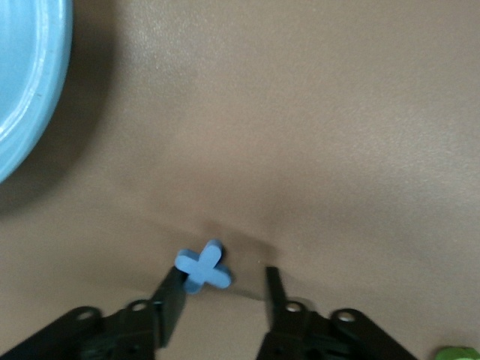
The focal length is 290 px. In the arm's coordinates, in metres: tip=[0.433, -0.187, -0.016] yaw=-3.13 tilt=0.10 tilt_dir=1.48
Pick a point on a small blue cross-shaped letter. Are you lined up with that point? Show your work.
Small blue cross-shaped letter: at (202, 268)
Going straight down, the gripper lands at: (224, 293)
Gap right in the image ≈ -0.009 m
Gap up in the image ≈ 0.023 m
Image right, in the arm's axes = (cos(yaw), sin(yaw)) = (cos(-3.13), sin(-3.13)) = (-1.000, -0.012)
Image up, in the arm's axes = (-sin(yaw), cos(yaw)) = (0.012, -1.000)
Move = gap right × image right + gap up × image up = -0.009 × (-1.000, -0.012) + 0.023 × (0.012, -1.000) = (0.009, -0.023) m
New position = tip + move = (0.433, -0.187) + (0.009, -0.023) = (0.442, -0.210) m
Length of the move = √(0.009² + (-0.023)²) = 0.025 m
Lined up (within 0.02 m)? 0.025 ≥ 0.02, so no
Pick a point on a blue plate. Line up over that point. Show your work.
Blue plate: at (35, 26)
Going straight down, the gripper lands at: (224, 293)
Gap right in the image ≈ -0.075 m
Gap up in the image ≈ 0.136 m
Image right, in the arm's axes = (cos(yaw), sin(yaw)) = (cos(-3.13), sin(-3.13)) = (-1.000, -0.012)
Image up, in the arm's axes = (-sin(yaw), cos(yaw)) = (0.012, -1.000)
Move = gap right × image right + gap up × image up = -0.075 × (-1.000, -0.012) + 0.136 × (0.012, -1.000) = (0.077, -0.135) m
New position = tip + move = (0.433, -0.187) + (0.077, -0.135) = (0.510, -0.322) m
Length of the move = √(0.077² + (-0.135)²) = 0.155 m
Lined up before the move (within 0.02 m)? 0.155 ≥ 0.02, so no
